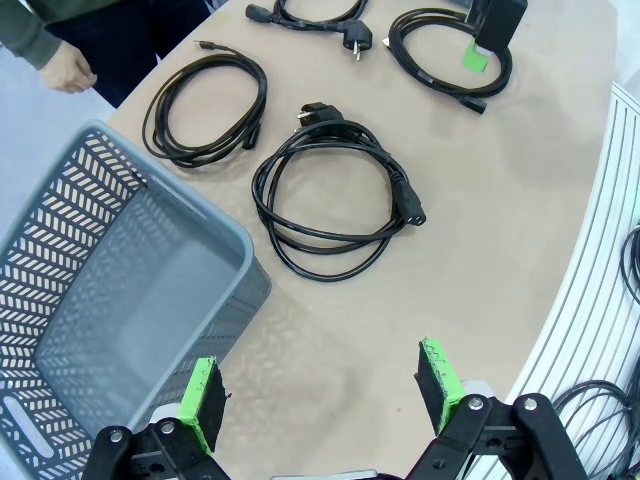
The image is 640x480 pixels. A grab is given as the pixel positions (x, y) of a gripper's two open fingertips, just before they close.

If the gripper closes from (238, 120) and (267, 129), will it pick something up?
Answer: Yes

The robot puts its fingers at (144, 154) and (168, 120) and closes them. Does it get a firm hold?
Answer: No

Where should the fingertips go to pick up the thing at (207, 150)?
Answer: [[138, 148], [174, 126]]

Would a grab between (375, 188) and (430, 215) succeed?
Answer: Yes

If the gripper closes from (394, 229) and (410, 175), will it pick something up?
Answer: No

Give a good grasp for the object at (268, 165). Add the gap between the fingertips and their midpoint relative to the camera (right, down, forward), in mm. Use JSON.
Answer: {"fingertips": [[329, 168], [359, 118]], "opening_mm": 72, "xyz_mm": [19, -126, 376]}

